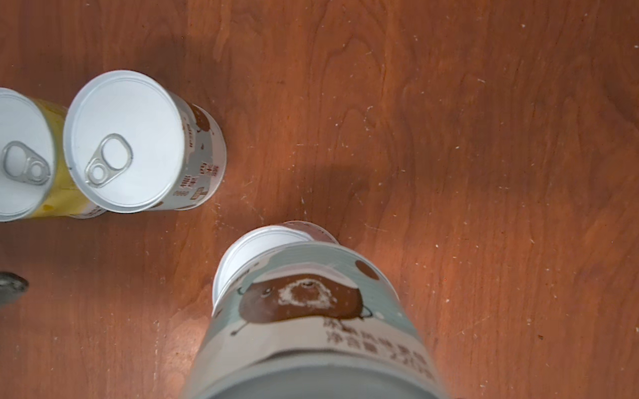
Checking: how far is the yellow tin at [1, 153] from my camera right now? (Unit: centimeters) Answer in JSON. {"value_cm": 20.5}
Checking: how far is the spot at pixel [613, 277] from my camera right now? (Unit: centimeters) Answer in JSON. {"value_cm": 21.8}
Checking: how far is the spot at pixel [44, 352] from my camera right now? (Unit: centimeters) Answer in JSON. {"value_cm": 26.5}
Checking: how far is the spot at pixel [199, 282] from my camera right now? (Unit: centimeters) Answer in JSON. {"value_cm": 25.0}
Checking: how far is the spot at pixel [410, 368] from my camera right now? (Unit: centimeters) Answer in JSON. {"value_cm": 6.4}
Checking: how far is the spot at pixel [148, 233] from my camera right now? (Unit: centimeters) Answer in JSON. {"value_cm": 25.6}
